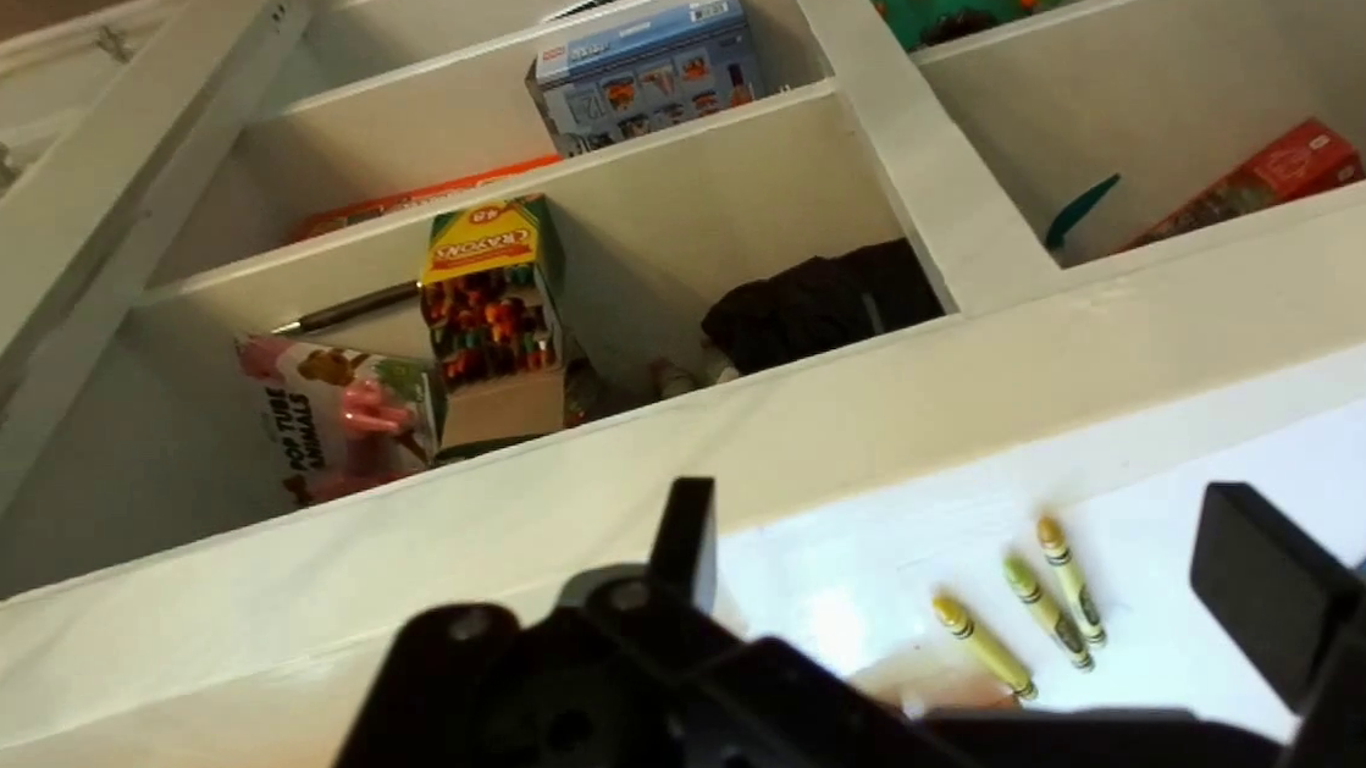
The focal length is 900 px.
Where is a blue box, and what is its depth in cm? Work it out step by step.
Position in the image: (654, 88)
Edge pixels: (539, 107), (752, 41)
Size in pixels = sqrt((752 - 539)**2 + (107 - 41)**2) = 223 px
Real size ~ 19.7 cm
Depth = focal length * real size / size in pixels = 900 * 19.7 / 223 = 79.5 cm
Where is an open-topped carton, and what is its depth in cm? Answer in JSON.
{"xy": [486, 239], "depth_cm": 56.8}
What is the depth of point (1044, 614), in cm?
33.0
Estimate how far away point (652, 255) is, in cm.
65.1
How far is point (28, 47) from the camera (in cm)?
101.9
